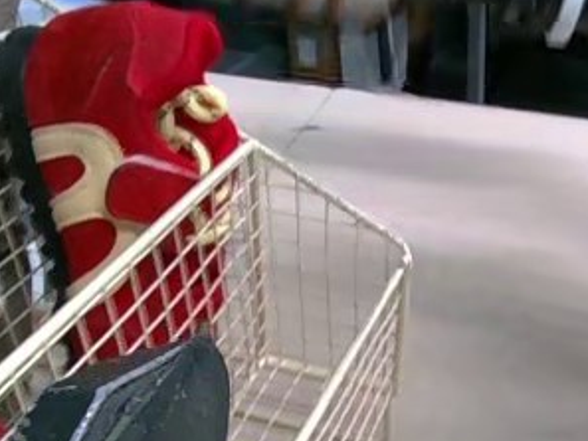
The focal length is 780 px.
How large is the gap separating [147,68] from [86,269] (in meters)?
0.073

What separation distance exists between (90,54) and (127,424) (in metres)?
0.210

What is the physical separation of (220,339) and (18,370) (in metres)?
0.172

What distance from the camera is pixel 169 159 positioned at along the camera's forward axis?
0.272 metres

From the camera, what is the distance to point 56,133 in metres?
0.266

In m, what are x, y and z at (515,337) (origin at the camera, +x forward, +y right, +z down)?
(0.415, 0.122, 0.063)

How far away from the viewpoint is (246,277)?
1.131 ft

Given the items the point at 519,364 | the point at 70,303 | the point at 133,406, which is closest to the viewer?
the point at 133,406

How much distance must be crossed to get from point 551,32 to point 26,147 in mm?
257

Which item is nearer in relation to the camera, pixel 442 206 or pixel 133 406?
pixel 133 406

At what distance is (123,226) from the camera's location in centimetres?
27.2

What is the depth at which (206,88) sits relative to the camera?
0.951 ft

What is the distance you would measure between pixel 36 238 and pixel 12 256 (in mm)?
10

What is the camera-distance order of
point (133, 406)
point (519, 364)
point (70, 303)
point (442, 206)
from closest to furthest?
point (133, 406), point (70, 303), point (519, 364), point (442, 206)

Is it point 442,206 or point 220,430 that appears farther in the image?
point 442,206

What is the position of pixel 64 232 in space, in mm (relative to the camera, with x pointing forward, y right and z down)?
(278, -77, 4)

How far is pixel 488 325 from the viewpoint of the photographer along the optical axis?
0.425m

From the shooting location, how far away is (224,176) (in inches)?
11.37

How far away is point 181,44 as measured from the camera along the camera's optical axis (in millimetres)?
263

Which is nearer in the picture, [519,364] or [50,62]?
[50,62]

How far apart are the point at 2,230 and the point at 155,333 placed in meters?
0.062

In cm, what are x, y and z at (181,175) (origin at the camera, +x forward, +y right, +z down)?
(27.4, -3.7, -1.5)

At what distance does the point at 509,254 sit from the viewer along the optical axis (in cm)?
48.8
